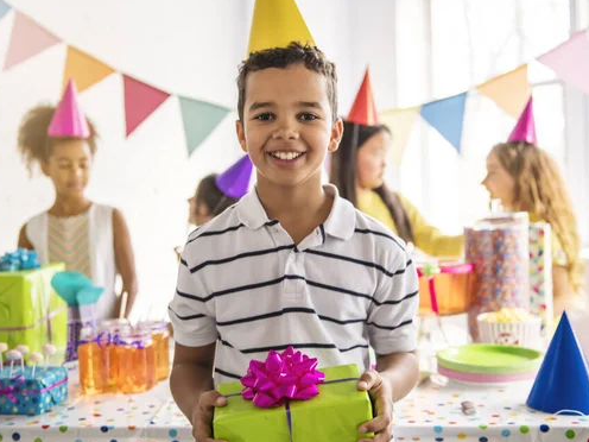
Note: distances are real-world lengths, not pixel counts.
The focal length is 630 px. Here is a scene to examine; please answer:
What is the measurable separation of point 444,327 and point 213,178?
0.70 meters

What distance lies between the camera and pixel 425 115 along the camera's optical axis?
1.83 meters

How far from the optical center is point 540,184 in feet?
5.41

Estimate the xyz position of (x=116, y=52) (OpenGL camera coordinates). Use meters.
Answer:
(-0.64, 0.60, -2.27)

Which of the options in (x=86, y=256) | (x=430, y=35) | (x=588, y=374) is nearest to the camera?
(x=588, y=374)

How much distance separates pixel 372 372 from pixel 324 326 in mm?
101

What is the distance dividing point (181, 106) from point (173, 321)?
109cm

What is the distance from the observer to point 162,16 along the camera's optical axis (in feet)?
8.27

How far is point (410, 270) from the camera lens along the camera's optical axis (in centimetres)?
76

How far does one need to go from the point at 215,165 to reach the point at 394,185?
2.66 feet

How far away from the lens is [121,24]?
2.29 meters

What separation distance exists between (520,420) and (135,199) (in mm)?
1822

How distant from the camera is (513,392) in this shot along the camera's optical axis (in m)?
1.00

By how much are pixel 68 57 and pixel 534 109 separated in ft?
6.37

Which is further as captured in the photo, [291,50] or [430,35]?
[430,35]

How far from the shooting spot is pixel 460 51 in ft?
9.39

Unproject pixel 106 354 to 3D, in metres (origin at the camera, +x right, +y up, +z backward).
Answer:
(-0.31, -0.22, -1.04)

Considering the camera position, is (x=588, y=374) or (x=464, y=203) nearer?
(x=588, y=374)

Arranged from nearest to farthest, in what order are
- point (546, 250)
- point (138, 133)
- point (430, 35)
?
point (546, 250) → point (138, 133) → point (430, 35)

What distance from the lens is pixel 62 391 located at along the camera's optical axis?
99cm

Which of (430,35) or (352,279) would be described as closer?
(352,279)

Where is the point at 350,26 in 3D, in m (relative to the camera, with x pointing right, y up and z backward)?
(0.26, 0.89, -2.91)

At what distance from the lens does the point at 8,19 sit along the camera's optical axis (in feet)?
5.82
